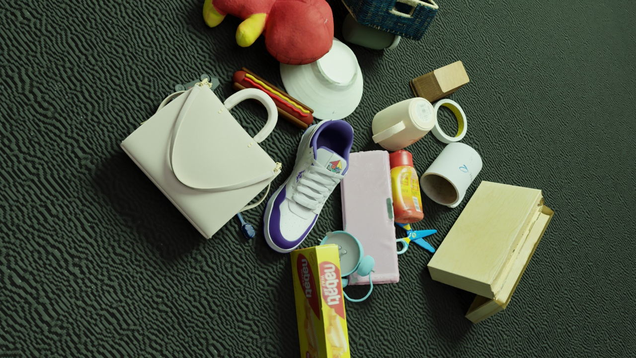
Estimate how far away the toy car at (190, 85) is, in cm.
70.5
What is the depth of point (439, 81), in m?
0.92
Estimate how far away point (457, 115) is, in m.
0.96
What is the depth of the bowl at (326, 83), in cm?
82.7
